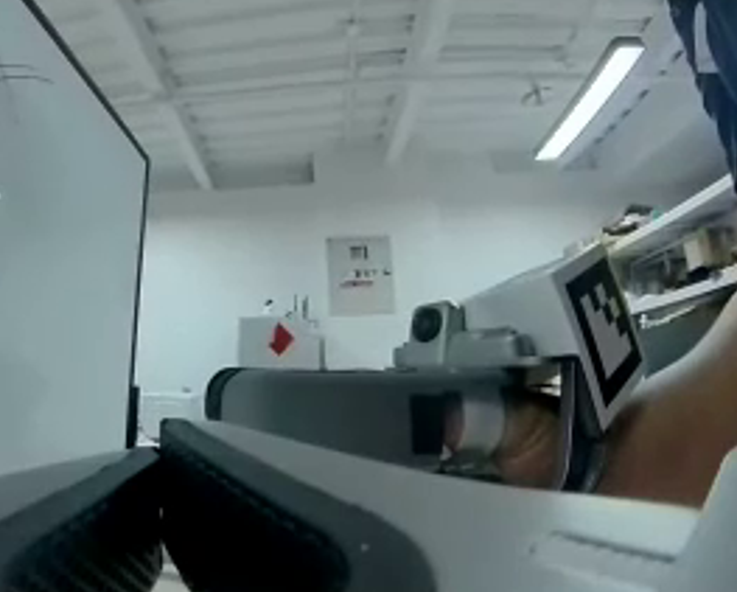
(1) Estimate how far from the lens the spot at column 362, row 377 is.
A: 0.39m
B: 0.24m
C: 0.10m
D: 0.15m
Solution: D
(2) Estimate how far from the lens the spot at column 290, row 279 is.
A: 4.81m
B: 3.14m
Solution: B
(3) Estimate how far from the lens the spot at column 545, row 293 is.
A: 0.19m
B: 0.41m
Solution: A
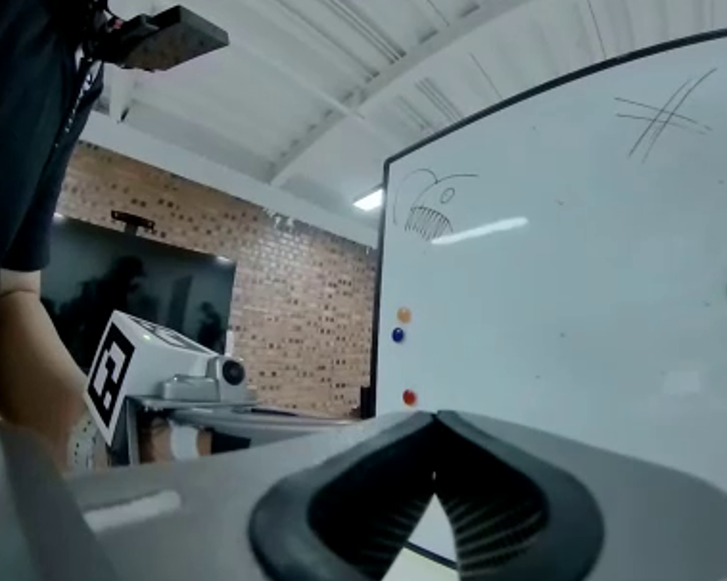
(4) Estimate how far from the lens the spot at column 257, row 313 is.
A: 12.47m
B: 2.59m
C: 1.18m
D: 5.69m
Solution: B
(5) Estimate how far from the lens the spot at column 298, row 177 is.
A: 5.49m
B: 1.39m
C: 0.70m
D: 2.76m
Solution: D
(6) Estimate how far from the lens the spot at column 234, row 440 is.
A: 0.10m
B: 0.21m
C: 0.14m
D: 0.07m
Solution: C
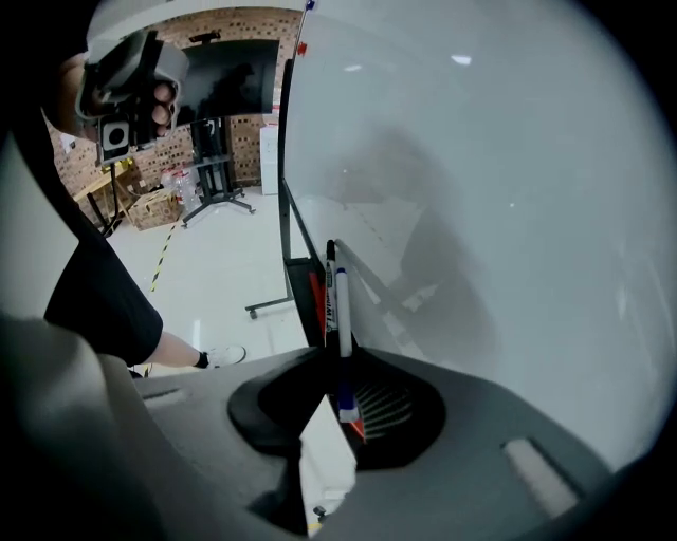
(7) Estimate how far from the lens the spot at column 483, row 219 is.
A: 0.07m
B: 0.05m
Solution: B
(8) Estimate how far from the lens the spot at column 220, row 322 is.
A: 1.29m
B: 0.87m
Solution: B
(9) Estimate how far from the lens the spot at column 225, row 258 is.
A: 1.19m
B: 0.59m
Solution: A
